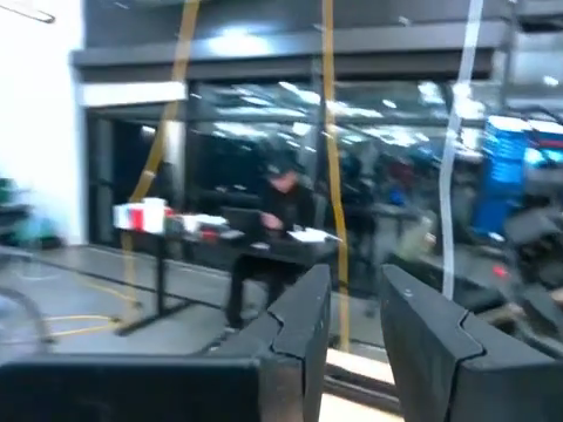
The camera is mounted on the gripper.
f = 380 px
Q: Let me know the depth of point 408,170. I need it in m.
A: ~3.44 meters
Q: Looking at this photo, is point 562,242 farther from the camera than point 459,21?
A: no
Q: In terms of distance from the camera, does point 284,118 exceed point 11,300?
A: yes
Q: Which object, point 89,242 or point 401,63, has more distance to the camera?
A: point 89,242
